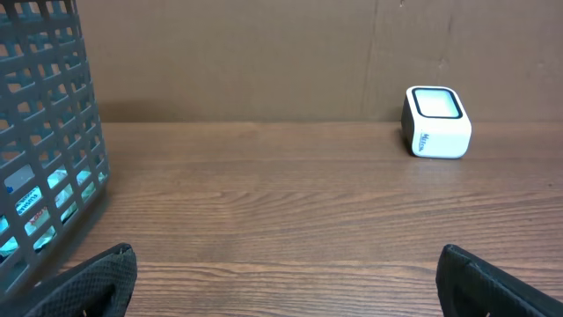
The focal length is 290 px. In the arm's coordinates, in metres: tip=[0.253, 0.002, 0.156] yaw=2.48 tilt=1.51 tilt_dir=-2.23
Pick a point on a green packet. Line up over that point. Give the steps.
Green packet: pixel (32, 197)
Spot straight below the gripper: below the picture
Gap right in the picture ≈ -0.221 m
Gap up in the picture ≈ 0.131 m
Picture right, in the arm's axes = (cos(yaw), sin(yaw)) = (cos(2.48), sin(2.48)) = (-0.789, 0.614)
Picture up, in the arm's axes = (-sin(yaw), cos(yaw)) = (-0.614, -0.789)
Move = gap right × picture right + gap up × picture up = -0.221 × (-0.789, 0.614) + 0.131 × (-0.614, -0.789) = (0.094, -0.239) m
New position = tip + move = (0.253, 0.002) + (0.094, -0.239) = (0.347, -0.237) m
Length of the move = √(0.094² + (-0.239)²) = 0.257 m
Lined up already (within 0.02 m)? 0.257 ≥ 0.02, so no
